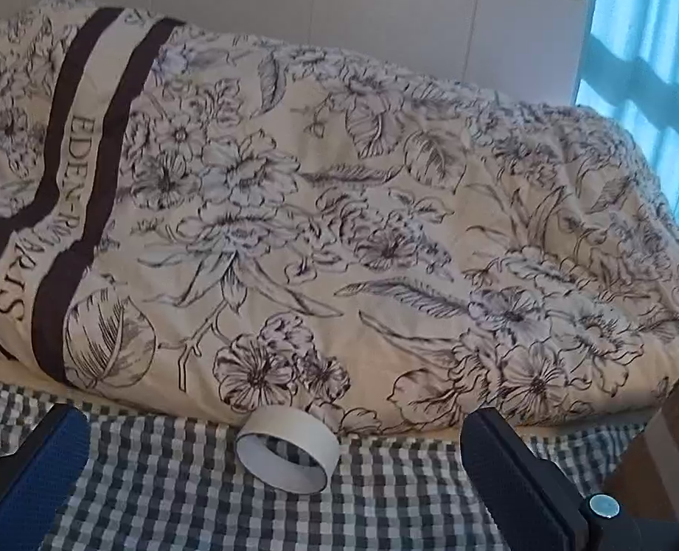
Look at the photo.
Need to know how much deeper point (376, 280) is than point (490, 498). About 368 mm further away.
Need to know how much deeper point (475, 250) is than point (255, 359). About 149 mm further away.
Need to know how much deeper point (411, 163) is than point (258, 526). About 287 mm further away.
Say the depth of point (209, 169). The camera is 568 mm from point (209, 169).
